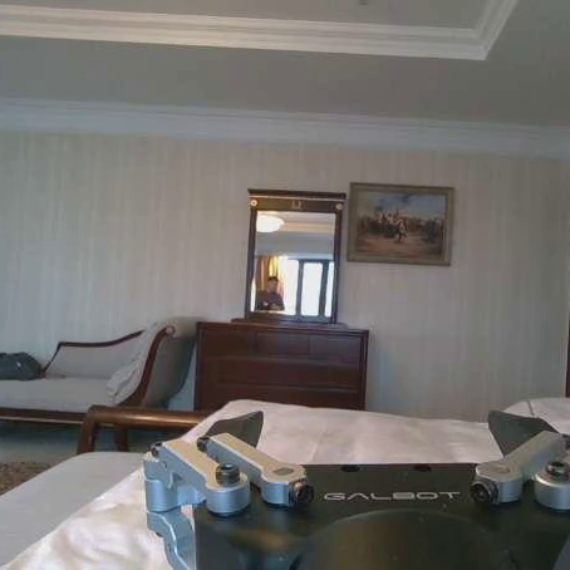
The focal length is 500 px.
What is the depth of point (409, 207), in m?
3.655
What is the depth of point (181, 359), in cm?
322.5
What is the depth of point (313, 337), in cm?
320.0
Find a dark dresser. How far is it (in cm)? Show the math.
Location: (306, 364)
Edge pixels: (197, 366), (365, 366)
Apparent size = 365 - 197 = 168 px
Actual size: about 108.0 cm
Distance from the camera = focal length * actual size / apparent size = 500 * 108.0 / 168 = 321.4 cm
